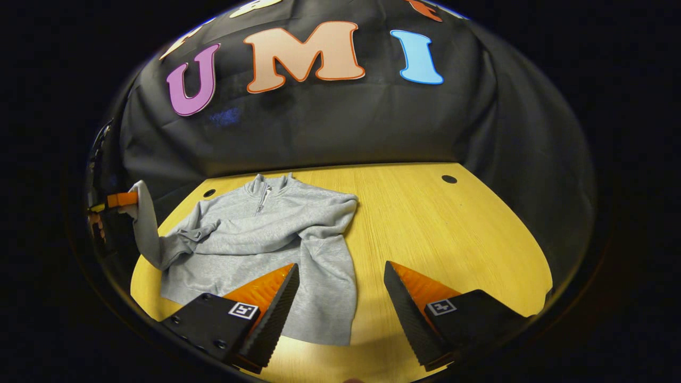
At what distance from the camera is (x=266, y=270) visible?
0.822 ft

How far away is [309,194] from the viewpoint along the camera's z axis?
1.436ft

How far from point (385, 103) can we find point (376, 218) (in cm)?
40.9

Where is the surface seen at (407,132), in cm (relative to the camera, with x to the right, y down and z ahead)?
(23.1, -24.7, 52.4)

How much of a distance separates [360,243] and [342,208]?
0.087m

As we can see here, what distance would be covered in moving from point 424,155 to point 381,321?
613 mm

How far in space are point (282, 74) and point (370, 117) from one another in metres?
0.330

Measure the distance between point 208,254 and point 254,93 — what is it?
53.6 centimetres

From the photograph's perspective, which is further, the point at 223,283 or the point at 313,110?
the point at 313,110

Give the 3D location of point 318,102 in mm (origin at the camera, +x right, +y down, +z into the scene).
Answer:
(-69, -329, 456)

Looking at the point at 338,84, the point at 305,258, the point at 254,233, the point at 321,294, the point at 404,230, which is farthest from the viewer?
the point at 338,84

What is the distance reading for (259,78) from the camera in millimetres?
369

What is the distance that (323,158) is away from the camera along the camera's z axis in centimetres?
58.4

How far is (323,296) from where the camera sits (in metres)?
0.207

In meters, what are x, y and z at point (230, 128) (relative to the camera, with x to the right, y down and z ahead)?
(-0.389, -0.267, 0.467)

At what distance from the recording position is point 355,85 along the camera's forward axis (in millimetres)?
427

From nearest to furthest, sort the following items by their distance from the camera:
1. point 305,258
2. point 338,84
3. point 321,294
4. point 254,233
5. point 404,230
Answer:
point 321,294 < point 305,258 < point 254,233 < point 404,230 < point 338,84

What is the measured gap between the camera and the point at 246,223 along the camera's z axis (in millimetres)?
358

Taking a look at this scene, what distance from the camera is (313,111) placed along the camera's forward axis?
47.3cm

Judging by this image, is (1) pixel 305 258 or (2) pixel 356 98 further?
(2) pixel 356 98

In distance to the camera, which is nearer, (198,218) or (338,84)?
(198,218)

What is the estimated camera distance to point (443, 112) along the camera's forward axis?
1.535 feet

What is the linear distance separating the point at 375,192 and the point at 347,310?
347 millimetres
